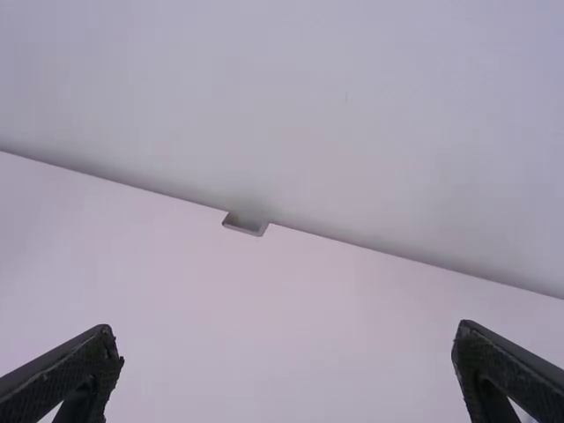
- How far from the camera would you say the surface at <286, 330> is? Reply in plain English.
- Relative to the camera, the surface at <286, 330> sits at a depth of 38.9 centimeters.
- How far does the surface at <154, 358> lie from the point of view of this shot? Reply in plain English.
- The distance from the camera to the surface at <154, 358> is 36.2 centimeters.
- Answer this for the image: the surface at <352, 230> closer to the camera than the surface at <177, 321>? True or false?
- false
- distance camera the surface at <306, 137>
Reply in plain English.
- The depth of the surface at <306, 137> is 43.4 centimeters.
